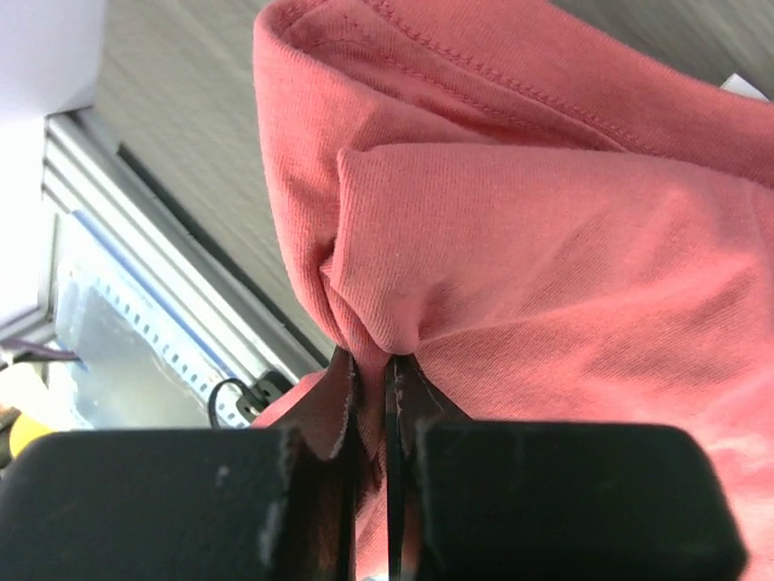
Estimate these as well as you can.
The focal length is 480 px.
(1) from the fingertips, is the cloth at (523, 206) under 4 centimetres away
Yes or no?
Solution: no
